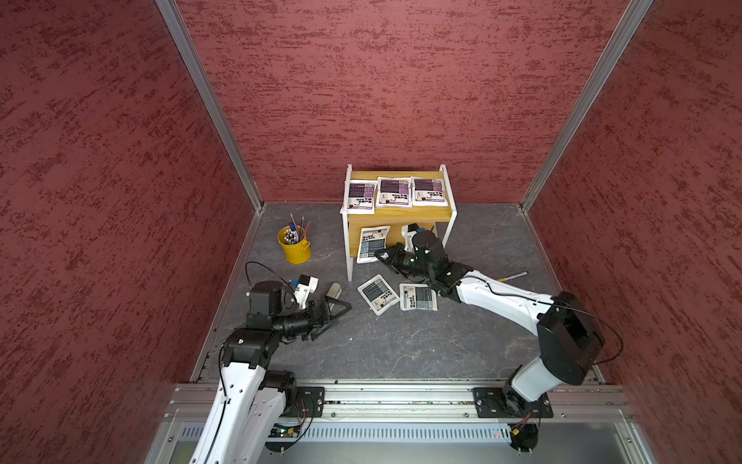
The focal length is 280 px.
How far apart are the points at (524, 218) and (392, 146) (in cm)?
67.8
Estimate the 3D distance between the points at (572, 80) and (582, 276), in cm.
62.8
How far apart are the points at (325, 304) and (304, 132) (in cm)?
65.4
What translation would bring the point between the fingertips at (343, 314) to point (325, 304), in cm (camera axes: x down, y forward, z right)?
-4.4, -7.7, -3.0
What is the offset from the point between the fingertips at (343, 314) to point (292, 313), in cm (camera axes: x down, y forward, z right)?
-2.3, -7.5, -10.4
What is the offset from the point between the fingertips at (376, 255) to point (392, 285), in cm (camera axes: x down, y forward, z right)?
12.0, 15.3, 5.1
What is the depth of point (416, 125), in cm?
97.8
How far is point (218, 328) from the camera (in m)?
0.919
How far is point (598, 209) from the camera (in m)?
0.865
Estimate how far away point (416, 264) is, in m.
0.716
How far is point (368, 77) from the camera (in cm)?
85.4
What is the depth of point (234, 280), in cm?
104.3
